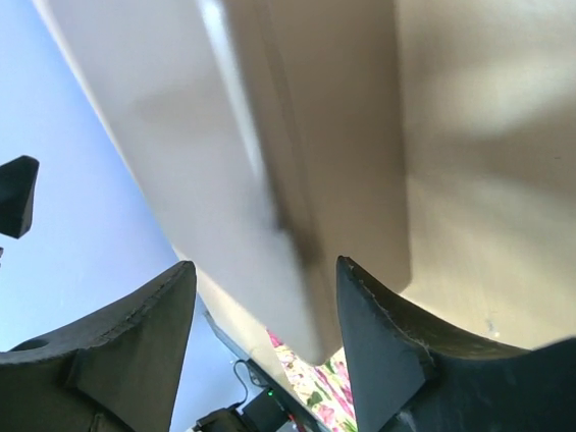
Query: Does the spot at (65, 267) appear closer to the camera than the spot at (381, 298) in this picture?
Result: No
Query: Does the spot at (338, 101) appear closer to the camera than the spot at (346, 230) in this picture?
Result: Yes
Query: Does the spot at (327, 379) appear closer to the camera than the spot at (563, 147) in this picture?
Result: No
